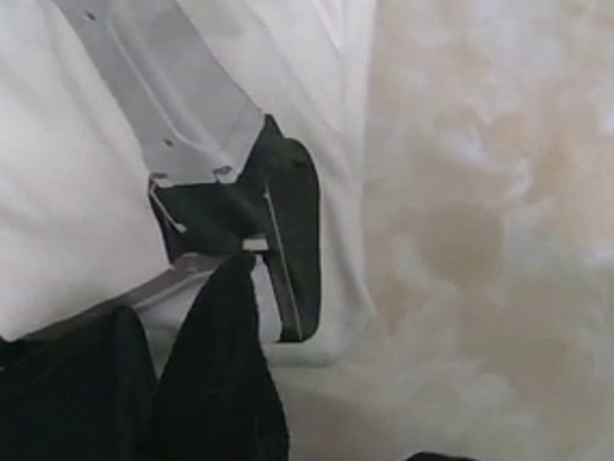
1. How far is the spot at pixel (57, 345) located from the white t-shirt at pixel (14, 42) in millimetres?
108 millimetres.
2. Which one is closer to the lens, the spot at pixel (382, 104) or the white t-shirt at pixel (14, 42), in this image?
The white t-shirt at pixel (14, 42).
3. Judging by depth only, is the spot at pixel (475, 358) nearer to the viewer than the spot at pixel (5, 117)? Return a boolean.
False
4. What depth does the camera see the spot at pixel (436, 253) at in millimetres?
353 millimetres.
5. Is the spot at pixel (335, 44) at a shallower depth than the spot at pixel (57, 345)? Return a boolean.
False
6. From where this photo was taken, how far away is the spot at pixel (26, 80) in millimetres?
289 millimetres.
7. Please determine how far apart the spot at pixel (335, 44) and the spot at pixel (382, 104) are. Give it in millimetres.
43 millimetres.
